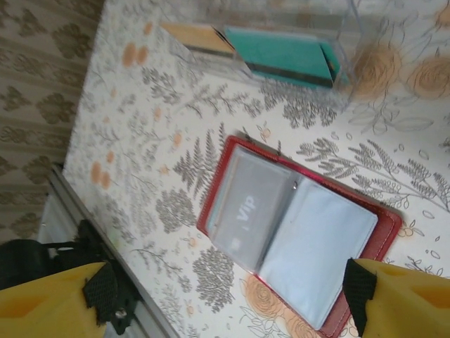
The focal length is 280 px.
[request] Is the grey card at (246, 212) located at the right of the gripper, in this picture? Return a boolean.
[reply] True
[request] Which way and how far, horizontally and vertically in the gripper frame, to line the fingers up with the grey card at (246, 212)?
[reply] 0.017 m right; 0.065 m down.
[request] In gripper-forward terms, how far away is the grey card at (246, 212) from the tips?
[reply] 0.133 m forward.
